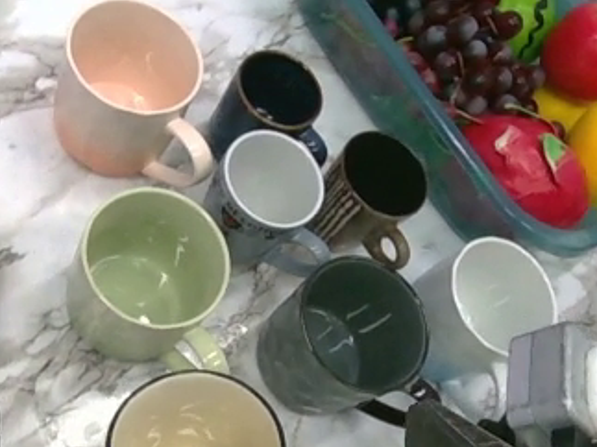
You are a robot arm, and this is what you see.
From which side should air be blown at the green mug at pixel 148,272 to move it away from the photo's middle, right or left? right
Suppose the gripper picks items starting from the bottom of the frame and working up. Which of the task mug at pixel 128,82 or the cream mug at pixel 194,438 does it pick second? the task mug
If you cut the photo in half but wanted to keep the task mug at pixel 128,82, which half would you keep, left or right? left
